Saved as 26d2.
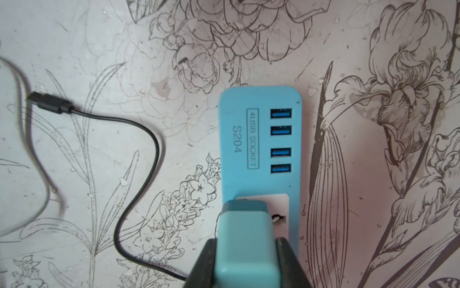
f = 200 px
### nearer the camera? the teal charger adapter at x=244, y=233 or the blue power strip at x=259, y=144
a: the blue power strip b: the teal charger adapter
b

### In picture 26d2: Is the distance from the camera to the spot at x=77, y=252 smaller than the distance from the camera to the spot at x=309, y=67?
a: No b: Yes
a

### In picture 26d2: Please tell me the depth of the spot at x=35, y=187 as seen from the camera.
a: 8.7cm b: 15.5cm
b

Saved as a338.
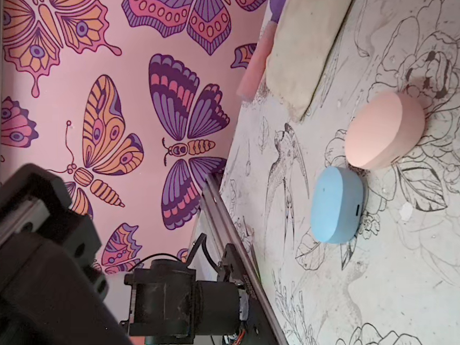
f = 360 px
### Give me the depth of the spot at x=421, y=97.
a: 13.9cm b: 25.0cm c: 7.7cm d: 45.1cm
b

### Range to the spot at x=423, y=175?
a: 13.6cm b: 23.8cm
b

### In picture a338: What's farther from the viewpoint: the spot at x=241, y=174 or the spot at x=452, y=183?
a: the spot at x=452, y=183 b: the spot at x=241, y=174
b

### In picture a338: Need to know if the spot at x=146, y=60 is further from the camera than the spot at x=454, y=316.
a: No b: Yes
b

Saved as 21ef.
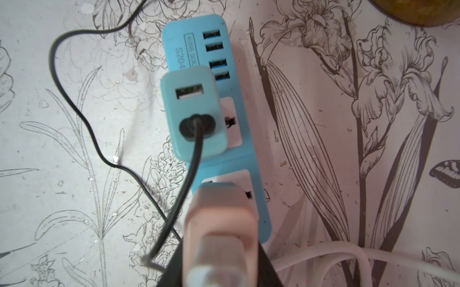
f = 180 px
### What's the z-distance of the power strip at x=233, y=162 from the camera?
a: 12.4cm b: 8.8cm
a

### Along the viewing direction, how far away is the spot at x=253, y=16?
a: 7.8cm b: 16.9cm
b

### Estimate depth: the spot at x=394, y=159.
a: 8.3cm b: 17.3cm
b

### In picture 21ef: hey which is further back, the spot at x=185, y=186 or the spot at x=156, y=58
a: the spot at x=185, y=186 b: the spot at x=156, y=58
b

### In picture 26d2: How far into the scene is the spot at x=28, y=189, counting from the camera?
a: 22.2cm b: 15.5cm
b

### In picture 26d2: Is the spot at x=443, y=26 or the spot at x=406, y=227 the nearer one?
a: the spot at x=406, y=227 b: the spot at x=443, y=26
b

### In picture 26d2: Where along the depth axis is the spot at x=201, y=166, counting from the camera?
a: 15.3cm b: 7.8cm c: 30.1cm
a

